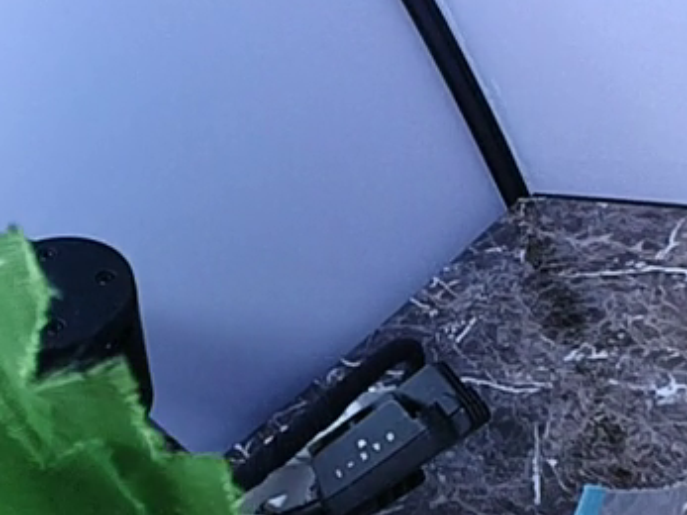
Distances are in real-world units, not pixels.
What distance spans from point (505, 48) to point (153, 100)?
444 mm

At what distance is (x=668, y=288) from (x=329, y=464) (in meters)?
0.527

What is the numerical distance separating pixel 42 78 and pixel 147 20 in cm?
13.7

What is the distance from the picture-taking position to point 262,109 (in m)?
0.790

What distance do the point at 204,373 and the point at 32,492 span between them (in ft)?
2.454

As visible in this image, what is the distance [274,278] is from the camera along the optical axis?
32.16 inches

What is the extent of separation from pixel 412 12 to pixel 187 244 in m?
0.436

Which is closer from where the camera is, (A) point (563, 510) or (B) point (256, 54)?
(A) point (563, 510)

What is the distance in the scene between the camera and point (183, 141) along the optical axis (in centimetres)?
74.4

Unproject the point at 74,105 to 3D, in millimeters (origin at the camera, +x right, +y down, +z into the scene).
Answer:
(-287, -165, 677)

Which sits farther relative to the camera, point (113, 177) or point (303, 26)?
point (303, 26)

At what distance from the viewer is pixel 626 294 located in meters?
0.643

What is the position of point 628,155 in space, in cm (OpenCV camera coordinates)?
(34.5, -11.9, 76.5)

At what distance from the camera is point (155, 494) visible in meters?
0.062

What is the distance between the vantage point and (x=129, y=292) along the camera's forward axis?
0.213m

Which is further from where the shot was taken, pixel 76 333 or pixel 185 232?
pixel 185 232

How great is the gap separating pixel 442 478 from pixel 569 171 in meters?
0.484

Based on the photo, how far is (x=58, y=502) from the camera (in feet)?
0.190

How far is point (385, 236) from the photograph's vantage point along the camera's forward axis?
892mm

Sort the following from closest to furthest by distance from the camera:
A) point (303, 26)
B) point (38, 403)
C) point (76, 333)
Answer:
point (38, 403) → point (76, 333) → point (303, 26)

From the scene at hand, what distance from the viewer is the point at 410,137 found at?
0.901 meters

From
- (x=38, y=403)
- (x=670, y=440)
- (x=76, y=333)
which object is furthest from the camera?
(x=670, y=440)

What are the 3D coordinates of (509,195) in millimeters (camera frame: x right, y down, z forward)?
(245, -90, 978)
